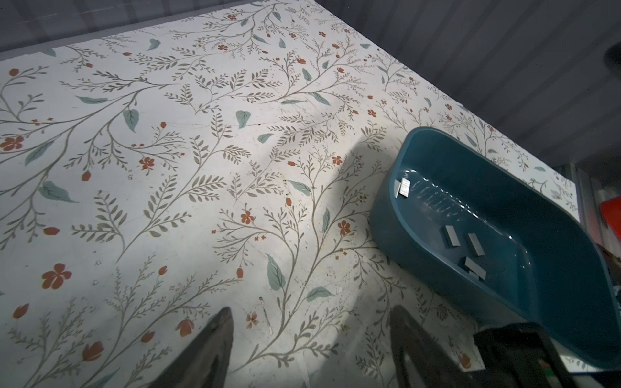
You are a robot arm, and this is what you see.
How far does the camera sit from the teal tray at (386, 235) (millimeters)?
Somewhere near 216 mm.
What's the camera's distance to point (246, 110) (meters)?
0.292 m, roughly.
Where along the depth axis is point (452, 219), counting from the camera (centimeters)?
Around 29.2 cm.
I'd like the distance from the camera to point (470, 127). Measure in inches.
Maybe 16.7 in.
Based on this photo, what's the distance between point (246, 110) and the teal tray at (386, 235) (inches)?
I'd say 9.0 in.
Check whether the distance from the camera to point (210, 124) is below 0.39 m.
Yes
